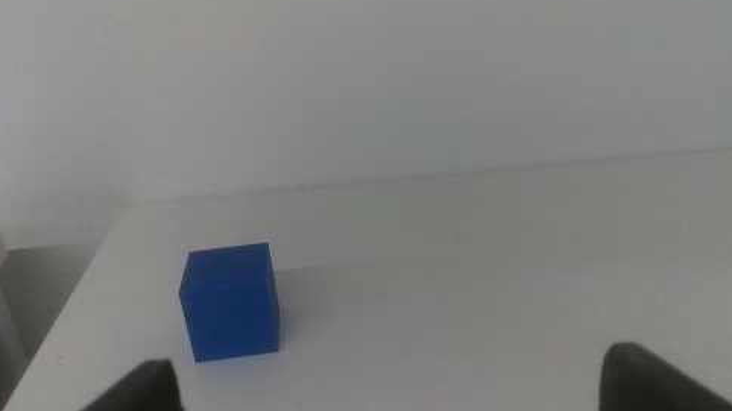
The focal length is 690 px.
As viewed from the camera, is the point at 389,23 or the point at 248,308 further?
the point at 389,23

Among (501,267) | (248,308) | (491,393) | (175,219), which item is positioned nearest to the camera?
(491,393)

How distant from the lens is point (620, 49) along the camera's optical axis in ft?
1.946

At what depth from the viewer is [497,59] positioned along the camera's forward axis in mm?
597

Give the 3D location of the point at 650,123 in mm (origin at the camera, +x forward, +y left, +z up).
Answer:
(622, -258, 74)

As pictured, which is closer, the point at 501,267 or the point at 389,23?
the point at 501,267

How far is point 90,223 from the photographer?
0.661 metres

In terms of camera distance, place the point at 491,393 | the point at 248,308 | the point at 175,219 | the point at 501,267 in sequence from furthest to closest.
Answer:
the point at 175,219, the point at 501,267, the point at 248,308, the point at 491,393

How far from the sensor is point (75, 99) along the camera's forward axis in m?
0.608

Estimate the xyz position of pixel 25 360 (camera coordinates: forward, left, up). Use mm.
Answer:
(679, 333, -152)

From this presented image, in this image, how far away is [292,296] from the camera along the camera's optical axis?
0.480m

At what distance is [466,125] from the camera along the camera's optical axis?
2.040 feet

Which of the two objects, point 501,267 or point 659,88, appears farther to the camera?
point 659,88

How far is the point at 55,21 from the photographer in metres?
0.580

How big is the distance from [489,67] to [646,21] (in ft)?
0.443

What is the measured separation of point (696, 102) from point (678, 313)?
27.3cm

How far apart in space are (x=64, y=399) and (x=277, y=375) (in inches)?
4.78

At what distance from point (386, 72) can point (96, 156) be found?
273 mm

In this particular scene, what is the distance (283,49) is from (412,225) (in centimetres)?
18.6

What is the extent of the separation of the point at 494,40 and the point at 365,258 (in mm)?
223

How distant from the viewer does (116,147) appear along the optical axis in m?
0.628

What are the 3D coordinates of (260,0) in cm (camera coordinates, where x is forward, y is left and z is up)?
(57.4, 8.6, 16.8)

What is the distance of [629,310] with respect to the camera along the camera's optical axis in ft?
1.396
